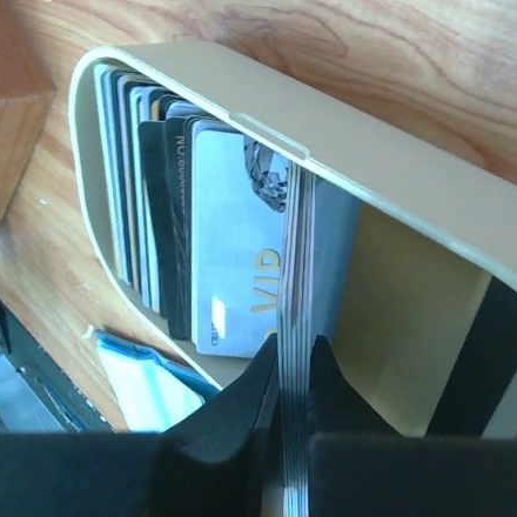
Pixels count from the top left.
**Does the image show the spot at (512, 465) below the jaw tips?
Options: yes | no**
yes

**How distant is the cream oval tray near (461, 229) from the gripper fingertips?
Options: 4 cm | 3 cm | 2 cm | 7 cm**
7 cm

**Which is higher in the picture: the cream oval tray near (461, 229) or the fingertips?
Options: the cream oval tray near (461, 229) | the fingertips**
the cream oval tray near (461, 229)

